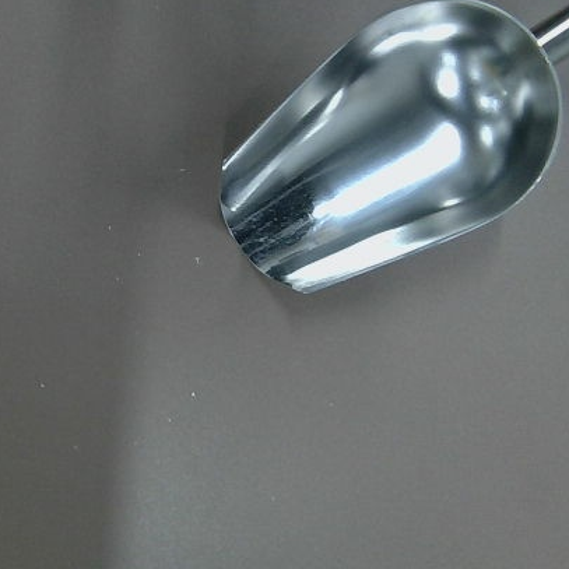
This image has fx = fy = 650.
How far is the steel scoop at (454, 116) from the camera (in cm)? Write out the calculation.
Physical size ~ 9.5 cm
Edge pixels: (411, 5), (494, 219)
Size in the image = sqrt((494 - 411)**2 + (219 - 5)**2) = 230 px
Distance from the camera = focal length * physical size / size in the image = 650 * 9.5 / 230 = 26.8 cm
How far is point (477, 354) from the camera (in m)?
0.30
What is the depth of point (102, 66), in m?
0.30
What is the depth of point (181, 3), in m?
0.30
